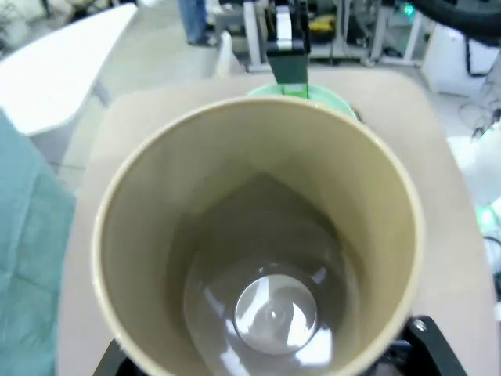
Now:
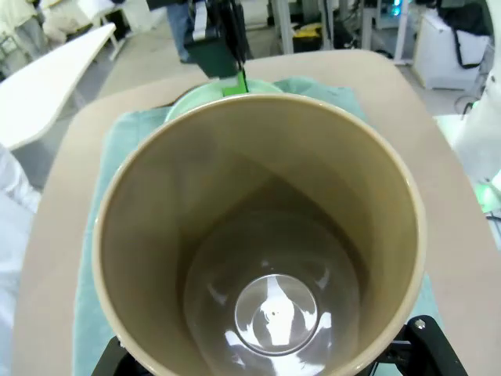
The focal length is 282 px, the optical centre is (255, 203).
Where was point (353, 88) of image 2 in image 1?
[387, 116]
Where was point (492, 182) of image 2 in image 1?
[492, 206]
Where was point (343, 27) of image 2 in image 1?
[356, 22]
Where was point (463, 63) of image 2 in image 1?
[472, 71]
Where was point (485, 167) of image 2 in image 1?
[487, 191]
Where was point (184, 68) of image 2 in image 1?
[191, 51]
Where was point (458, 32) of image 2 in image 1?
[470, 41]
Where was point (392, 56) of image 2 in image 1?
[401, 56]
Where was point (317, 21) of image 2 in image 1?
[331, 13]
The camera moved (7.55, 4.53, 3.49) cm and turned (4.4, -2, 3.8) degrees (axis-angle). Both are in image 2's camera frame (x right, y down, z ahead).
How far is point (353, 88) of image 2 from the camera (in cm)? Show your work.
Match in image 1: (387, 116)
Lens distortion: too large to triangulate
Depth by eye: about 37.8 cm
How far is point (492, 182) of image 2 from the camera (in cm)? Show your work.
Match in image 1: (492, 206)
Lens distortion: too large to triangulate
Depth by eye: about 42.0 cm
